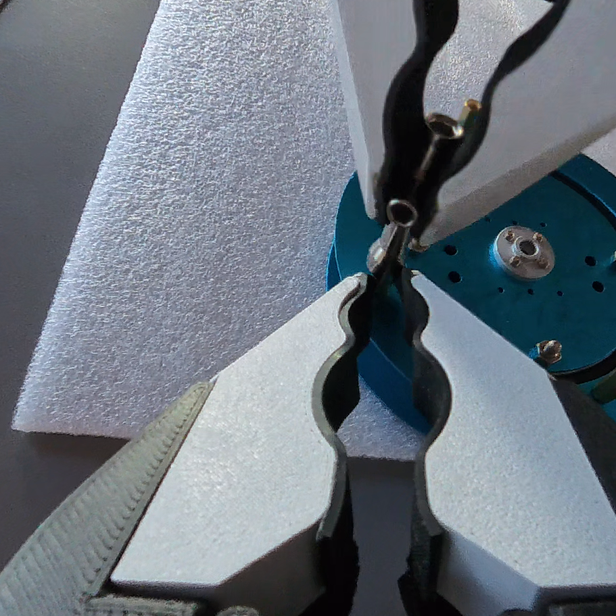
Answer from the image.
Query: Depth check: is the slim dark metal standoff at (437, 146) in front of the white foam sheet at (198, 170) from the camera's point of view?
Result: yes
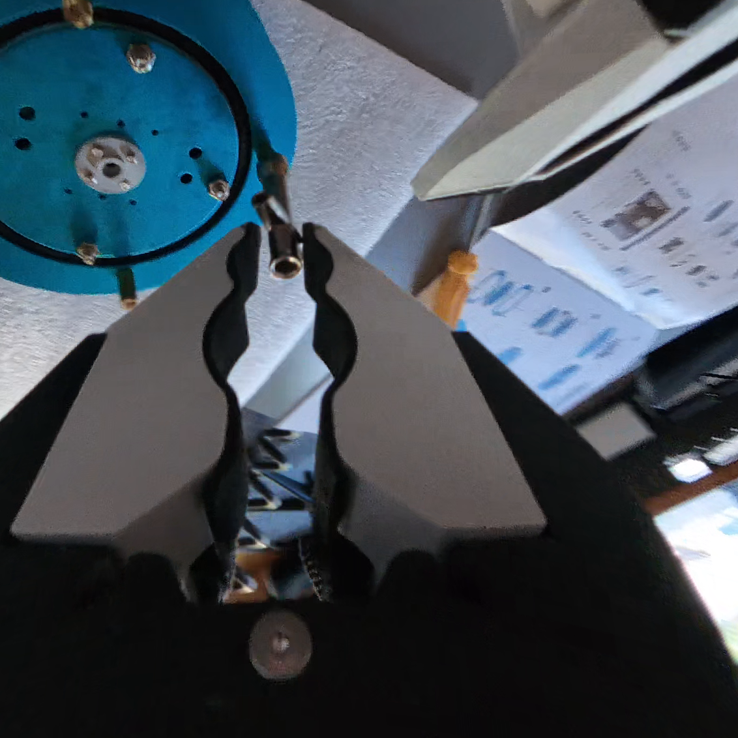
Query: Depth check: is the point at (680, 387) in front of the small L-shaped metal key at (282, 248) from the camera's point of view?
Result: no
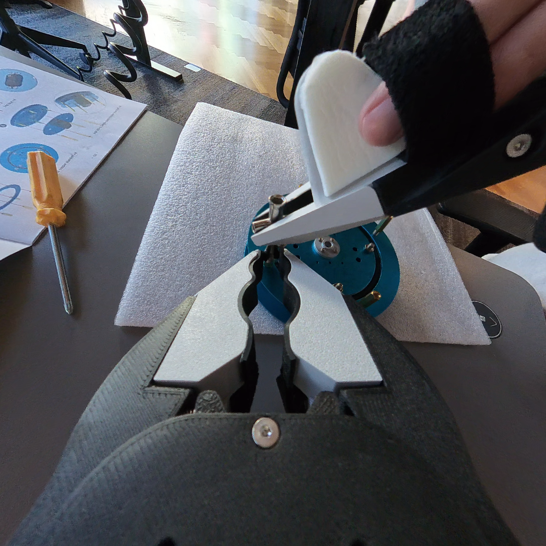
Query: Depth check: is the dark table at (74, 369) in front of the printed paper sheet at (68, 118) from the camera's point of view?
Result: yes
